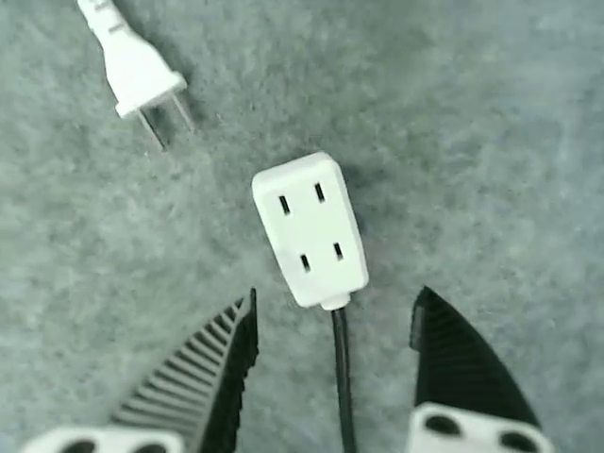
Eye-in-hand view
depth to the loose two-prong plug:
0.139 m
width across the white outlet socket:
0.030 m
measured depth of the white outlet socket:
0.143 m
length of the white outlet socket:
0.050 m
